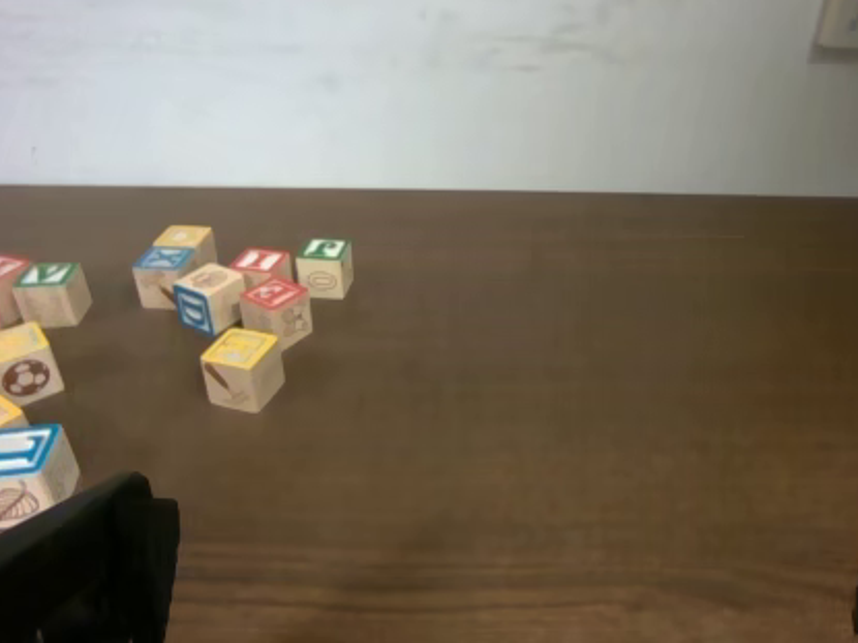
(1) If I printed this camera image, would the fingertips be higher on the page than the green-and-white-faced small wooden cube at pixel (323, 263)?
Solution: No.
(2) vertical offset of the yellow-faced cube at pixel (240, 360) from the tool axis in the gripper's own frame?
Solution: You'd move 117mm down.
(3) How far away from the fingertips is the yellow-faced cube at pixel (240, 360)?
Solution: I estimate 284mm.
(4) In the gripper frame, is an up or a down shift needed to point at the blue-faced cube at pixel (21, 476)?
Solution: Move down.
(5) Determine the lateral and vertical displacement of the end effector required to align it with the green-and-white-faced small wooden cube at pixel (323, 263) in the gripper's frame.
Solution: Go 110mm to the left and 111mm down.
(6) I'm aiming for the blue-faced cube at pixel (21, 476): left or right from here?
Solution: The blue-faced cube at pixel (21, 476)? left.
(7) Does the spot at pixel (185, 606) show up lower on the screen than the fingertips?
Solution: Yes.
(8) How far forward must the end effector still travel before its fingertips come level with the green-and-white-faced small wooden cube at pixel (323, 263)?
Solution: 336mm in the pointing direction.
